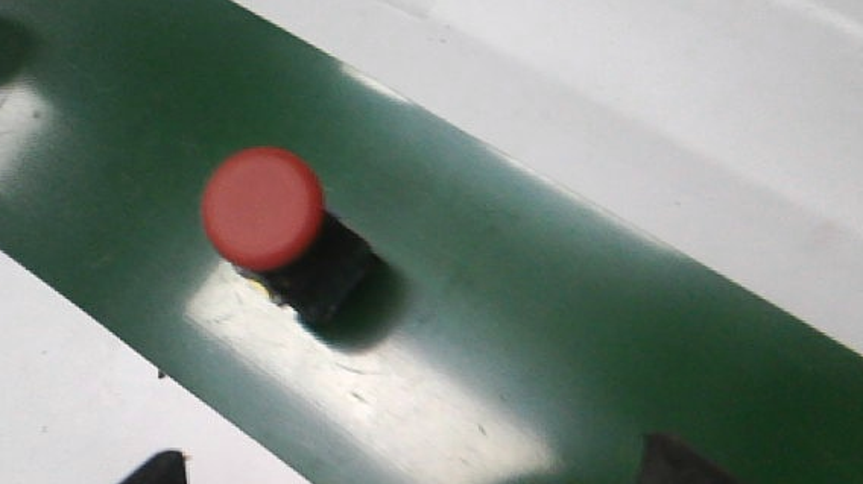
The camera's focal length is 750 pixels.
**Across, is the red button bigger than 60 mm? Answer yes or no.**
No.

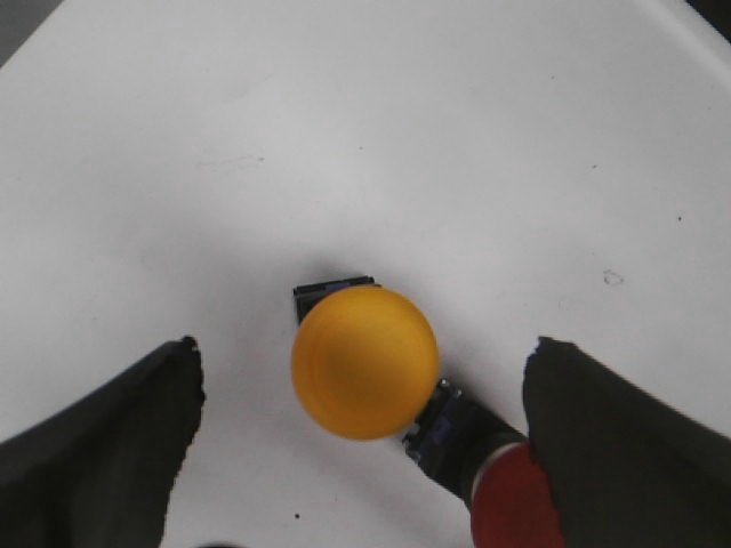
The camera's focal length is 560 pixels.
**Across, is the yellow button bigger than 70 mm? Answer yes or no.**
No.

